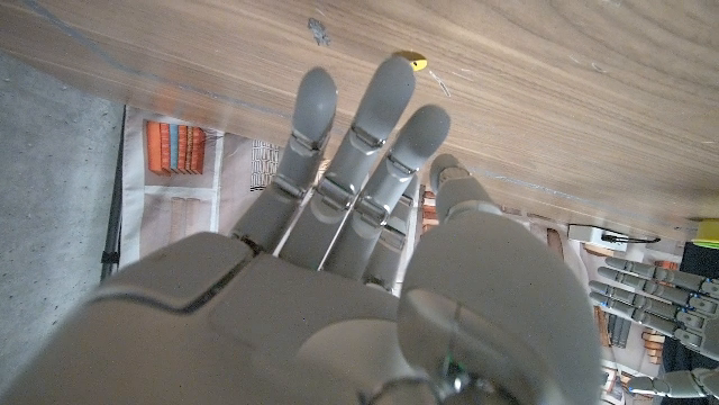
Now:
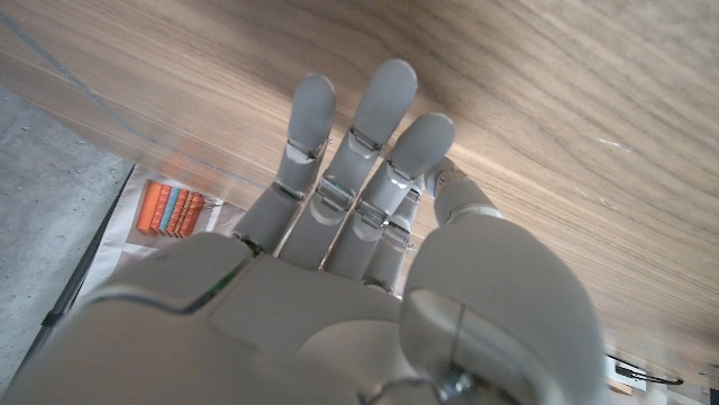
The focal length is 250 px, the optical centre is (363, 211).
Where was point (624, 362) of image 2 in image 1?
[610, 231]
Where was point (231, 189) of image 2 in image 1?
[231, 116]
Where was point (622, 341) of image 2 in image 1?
[611, 210]
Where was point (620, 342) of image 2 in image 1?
[609, 212]
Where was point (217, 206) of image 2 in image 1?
[219, 138]
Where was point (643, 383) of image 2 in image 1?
[624, 245]
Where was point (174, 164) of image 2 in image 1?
[167, 97]
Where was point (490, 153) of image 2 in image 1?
[487, 30]
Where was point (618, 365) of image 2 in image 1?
[604, 233]
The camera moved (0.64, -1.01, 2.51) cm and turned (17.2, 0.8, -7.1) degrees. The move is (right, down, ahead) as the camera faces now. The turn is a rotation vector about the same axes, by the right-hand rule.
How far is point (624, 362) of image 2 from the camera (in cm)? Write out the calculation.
In image 1: (610, 231)
Lens distortion: small, but non-square pixels can throw off triangulation
Depth ~ 66.2 cm
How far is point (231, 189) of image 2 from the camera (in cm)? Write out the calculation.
In image 1: (231, 116)
Lens distortion: small, but non-square pixels can throw off triangulation
Depth ~ 45.7 cm
